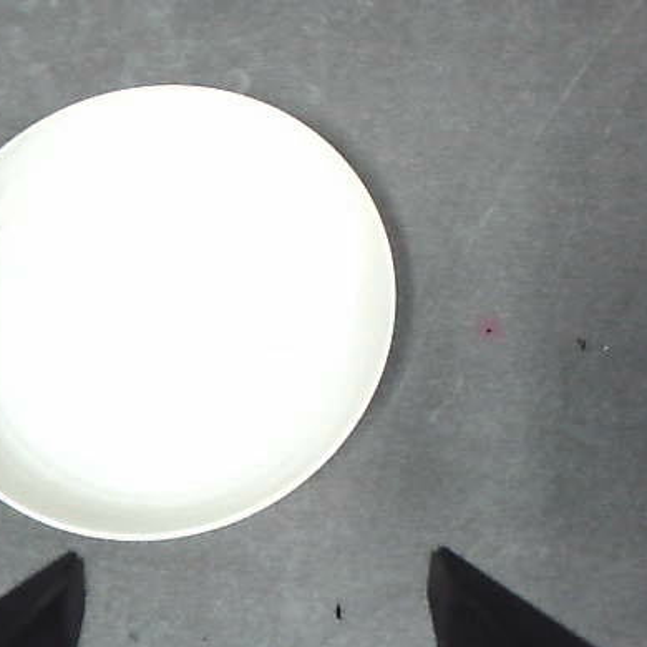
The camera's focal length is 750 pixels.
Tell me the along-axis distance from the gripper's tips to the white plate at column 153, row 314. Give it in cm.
Ignoring sideways offset, the white plate at column 153, row 314 is ahead of the fingertips along the tool axis by 21.9 cm.
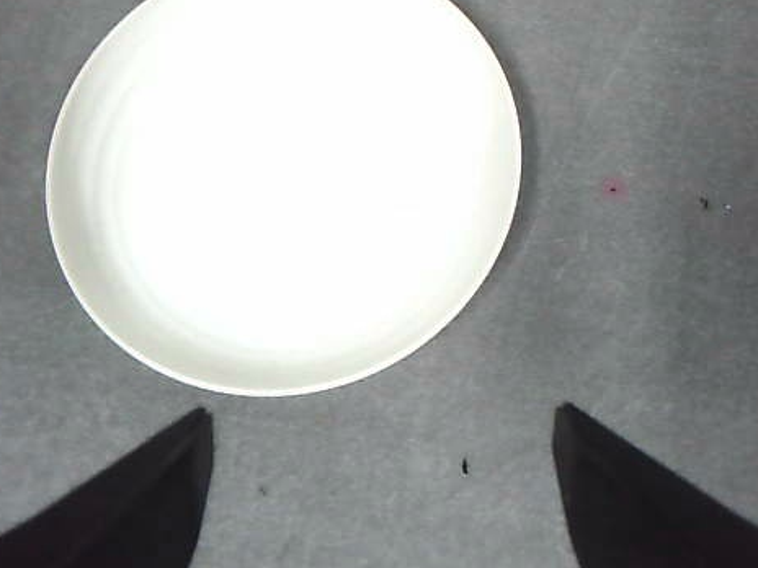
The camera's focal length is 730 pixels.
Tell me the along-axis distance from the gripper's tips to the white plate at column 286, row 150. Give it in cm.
Ignoring sideways offset, the white plate at column 286, row 150 is ahead of the fingertips along the tool axis by 22.6 cm.
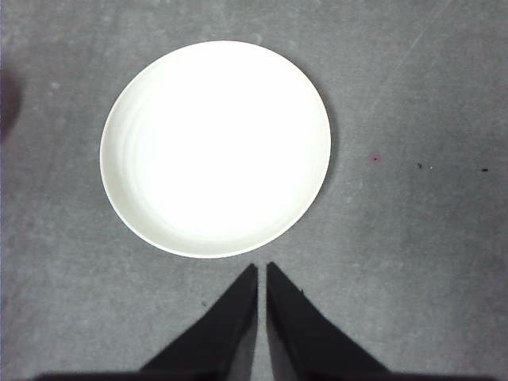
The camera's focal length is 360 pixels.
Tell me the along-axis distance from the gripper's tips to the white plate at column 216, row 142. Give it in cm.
Ignoring sideways offset, the white plate at column 216, row 142 is ahead of the fingertips along the tool axis by 22.4 cm.
